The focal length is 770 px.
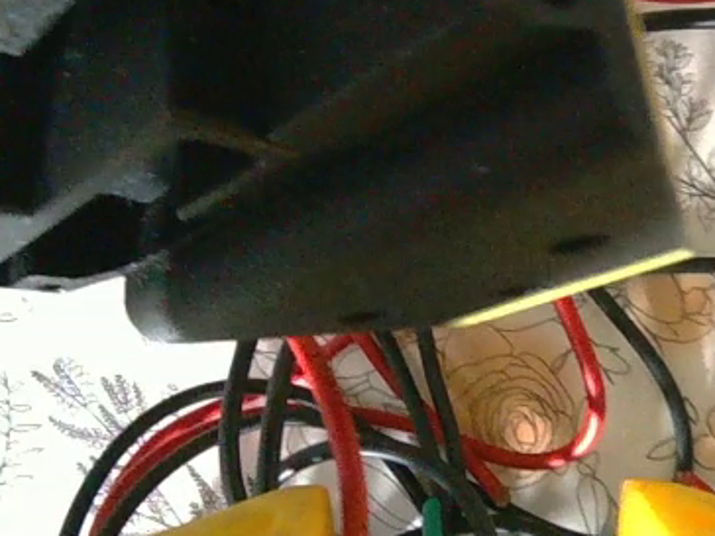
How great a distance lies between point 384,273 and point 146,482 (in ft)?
0.38

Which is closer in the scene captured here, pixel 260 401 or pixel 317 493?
pixel 317 493

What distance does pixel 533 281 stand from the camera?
0.07 m

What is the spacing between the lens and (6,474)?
18.2cm

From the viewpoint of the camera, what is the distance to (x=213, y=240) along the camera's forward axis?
7.5 centimetres

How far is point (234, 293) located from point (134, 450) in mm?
105

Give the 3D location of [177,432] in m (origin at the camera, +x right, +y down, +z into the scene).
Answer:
(-0.036, 0.033, 0.164)

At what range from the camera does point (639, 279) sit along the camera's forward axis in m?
0.14

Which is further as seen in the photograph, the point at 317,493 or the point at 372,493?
the point at 372,493

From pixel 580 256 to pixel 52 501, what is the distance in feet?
0.49

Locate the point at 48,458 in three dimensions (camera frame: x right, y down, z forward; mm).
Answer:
(-66, 41, 179)

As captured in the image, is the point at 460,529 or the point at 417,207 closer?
the point at 417,207

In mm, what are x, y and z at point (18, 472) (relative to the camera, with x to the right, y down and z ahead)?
(-73, 44, 181)

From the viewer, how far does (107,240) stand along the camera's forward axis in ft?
0.27

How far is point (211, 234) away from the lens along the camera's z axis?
7.4 centimetres

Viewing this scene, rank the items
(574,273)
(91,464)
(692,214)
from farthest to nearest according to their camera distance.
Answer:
(91,464), (692,214), (574,273)

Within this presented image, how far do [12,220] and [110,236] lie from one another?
16 millimetres

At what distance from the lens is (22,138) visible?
67mm

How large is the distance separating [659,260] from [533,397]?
0.272ft

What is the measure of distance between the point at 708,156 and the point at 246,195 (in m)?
0.11

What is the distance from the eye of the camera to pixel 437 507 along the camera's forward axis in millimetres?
145

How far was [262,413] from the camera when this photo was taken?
149mm

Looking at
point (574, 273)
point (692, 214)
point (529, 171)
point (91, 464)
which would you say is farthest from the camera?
point (91, 464)
